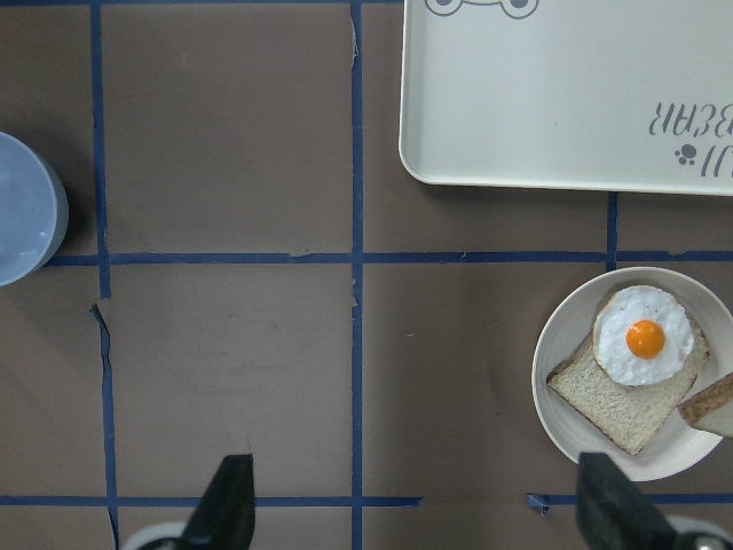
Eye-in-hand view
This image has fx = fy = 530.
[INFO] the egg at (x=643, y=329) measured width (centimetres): 9
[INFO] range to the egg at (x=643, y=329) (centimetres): 48
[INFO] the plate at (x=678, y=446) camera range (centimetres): 50
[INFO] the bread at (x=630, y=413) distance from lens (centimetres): 49
